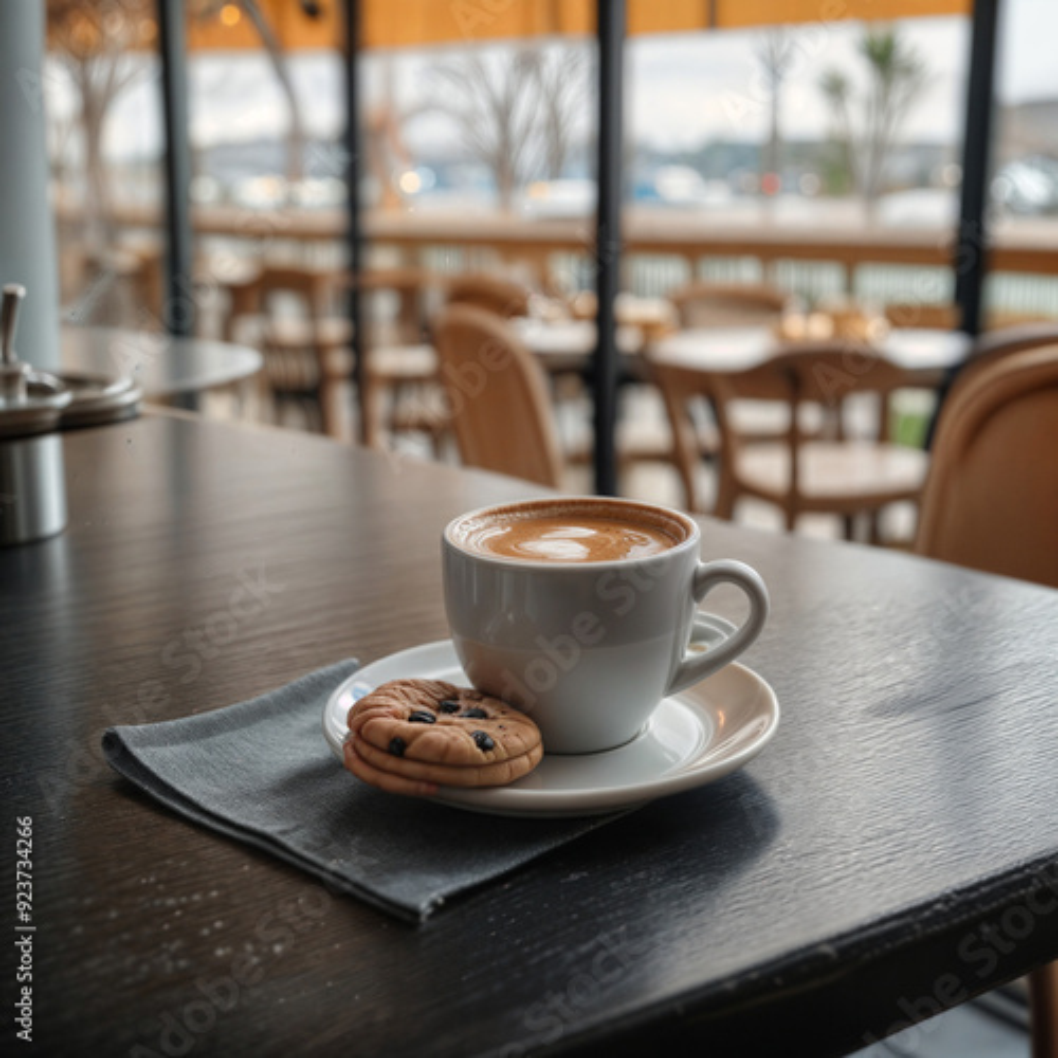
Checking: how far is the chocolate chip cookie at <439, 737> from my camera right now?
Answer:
65.8 centimeters
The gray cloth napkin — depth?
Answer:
68.7 centimeters
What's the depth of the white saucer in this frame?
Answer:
69.6 centimeters
